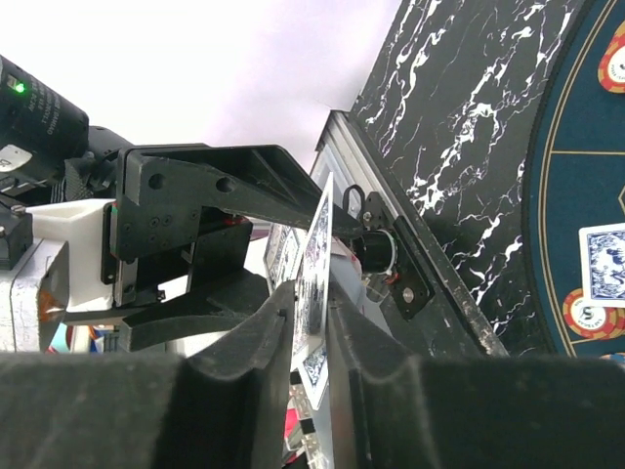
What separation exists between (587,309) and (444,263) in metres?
0.176

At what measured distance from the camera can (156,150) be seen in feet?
0.588

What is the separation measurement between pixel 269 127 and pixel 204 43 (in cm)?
18.9

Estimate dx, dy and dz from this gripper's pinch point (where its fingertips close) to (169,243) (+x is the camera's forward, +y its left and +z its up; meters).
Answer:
(0.061, 0.077, 0.017)

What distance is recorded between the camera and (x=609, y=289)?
293mm

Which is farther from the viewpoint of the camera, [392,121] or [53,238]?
[392,121]

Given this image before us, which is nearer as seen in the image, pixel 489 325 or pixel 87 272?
pixel 87 272

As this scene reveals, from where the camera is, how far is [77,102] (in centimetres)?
58.2

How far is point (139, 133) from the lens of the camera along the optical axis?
65.2 cm

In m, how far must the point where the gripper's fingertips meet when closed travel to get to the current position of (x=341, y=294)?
0.026

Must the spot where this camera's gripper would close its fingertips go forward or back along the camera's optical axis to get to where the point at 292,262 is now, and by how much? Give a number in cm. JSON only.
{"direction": "forward", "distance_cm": 6.5}

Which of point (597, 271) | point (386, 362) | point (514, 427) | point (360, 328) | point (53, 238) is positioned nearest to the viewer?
point (514, 427)

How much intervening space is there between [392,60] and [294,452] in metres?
0.871

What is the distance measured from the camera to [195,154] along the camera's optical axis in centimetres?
19.7

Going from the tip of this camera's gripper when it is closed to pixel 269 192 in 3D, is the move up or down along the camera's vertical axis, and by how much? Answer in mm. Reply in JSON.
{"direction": "up", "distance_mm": 45}

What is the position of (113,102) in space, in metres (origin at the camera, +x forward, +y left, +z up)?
(0.599, 0.314, 0.215)

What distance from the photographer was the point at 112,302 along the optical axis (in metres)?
0.221

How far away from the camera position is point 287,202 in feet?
0.677

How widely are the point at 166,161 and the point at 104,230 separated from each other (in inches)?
2.18

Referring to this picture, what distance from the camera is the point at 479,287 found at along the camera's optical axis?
42.2 cm

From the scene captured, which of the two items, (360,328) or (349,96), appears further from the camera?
(349,96)

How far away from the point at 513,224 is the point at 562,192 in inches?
2.28

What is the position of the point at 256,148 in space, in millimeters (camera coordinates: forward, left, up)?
(229, 34, 54)

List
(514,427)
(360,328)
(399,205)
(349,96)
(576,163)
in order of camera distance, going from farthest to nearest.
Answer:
(349,96) > (399,205) > (576,163) > (360,328) > (514,427)

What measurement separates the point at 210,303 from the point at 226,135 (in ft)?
1.738

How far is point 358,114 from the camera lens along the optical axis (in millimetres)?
653

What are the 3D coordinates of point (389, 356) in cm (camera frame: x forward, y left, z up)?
(7.7, -1.5, -2.4)
